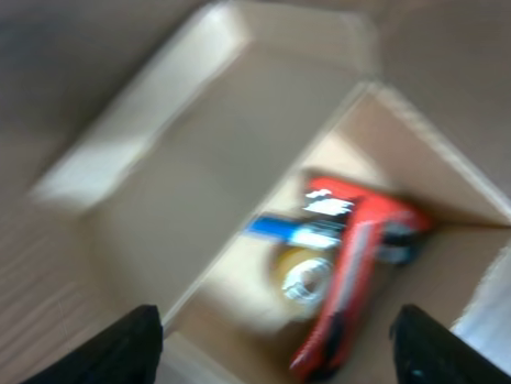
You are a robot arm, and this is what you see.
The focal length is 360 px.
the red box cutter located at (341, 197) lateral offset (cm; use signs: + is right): 5.6
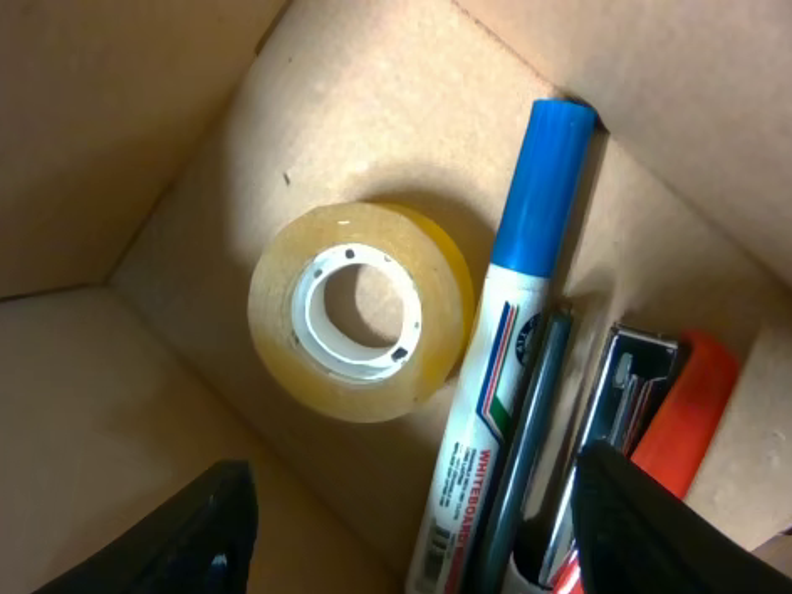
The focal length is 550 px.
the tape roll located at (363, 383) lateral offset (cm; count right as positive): -1.1
